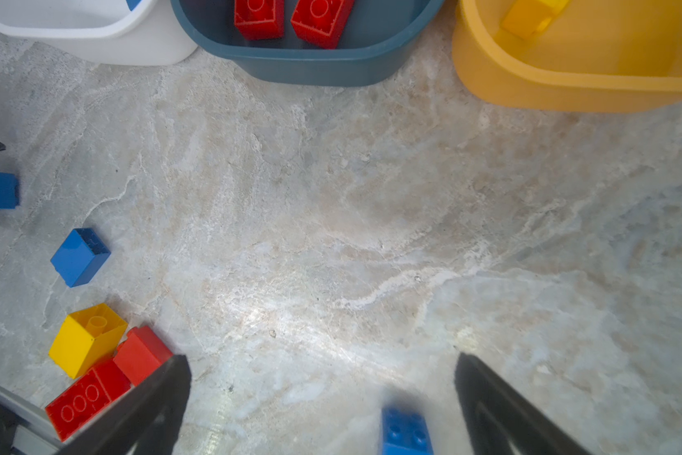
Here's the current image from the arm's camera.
In photo terms, if a rope tied to the blue lego at 82,255 is pulled leftwards, does the blue lego at 82,255 move away from the centre or toward the centre?
Answer:
away from the centre
If someone pokes the right side of the blue brick at 405,433 from the camera's perspective, does it slide closer or farther with respect to the yellow lego at 93,328?
Answer:
closer
